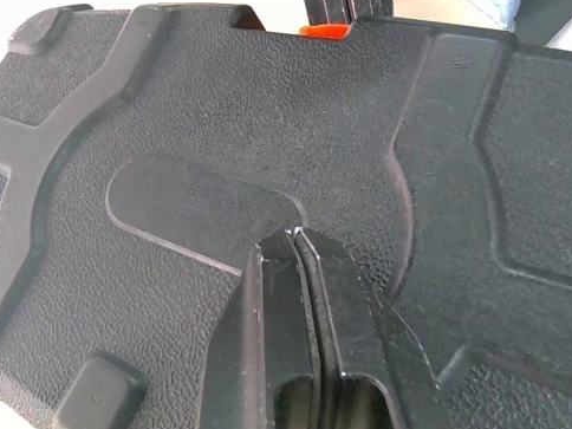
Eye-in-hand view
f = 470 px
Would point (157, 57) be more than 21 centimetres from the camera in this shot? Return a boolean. false
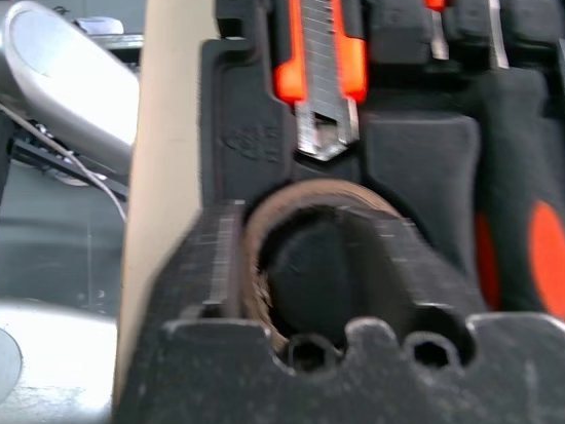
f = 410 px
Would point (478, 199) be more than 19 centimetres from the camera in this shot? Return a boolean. false
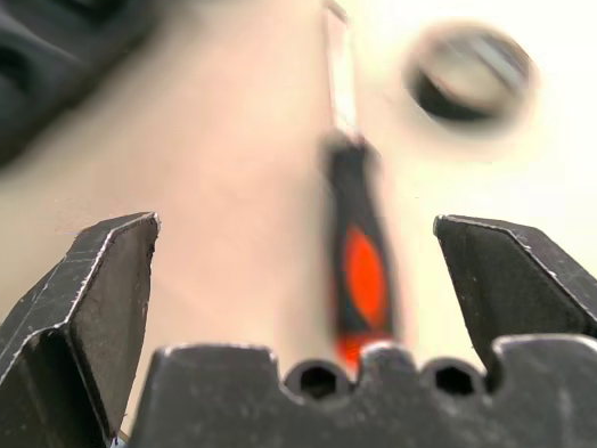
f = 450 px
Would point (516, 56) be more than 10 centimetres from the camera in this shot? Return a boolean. true
